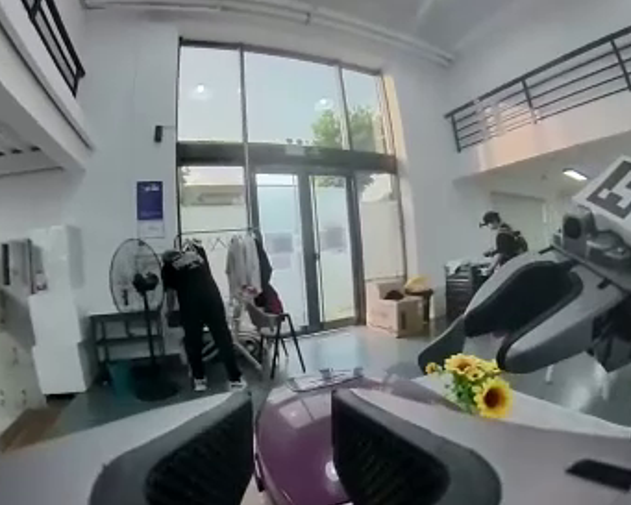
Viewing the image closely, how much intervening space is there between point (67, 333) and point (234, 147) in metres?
2.981

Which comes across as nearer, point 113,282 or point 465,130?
point 113,282

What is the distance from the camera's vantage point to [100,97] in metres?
2.593

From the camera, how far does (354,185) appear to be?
438.4 cm

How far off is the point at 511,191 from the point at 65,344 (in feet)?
25.130

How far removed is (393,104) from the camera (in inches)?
182.90

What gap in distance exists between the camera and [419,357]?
1.238 meters

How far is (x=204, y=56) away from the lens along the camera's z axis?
3.444 m

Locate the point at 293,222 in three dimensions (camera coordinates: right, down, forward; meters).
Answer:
(-0.313, -0.421, 3.927)

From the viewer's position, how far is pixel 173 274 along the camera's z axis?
2.272m

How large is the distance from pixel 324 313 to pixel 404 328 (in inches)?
45.48

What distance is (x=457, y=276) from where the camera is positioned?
4.223m

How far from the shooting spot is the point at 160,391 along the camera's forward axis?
2.191 m

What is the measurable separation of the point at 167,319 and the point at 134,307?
39.1 cm

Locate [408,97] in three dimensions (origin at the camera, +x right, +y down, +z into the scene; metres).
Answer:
(1.734, -2.851, 4.696)

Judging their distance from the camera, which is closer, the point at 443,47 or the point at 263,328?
the point at 263,328

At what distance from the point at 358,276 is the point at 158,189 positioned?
3.063m

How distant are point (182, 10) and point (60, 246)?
3446 millimetres

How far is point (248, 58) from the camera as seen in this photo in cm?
375.5

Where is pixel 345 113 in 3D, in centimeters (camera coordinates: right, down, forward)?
(52.0, -232.6, 442.0)

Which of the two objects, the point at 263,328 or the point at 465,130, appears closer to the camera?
the point at 263,328
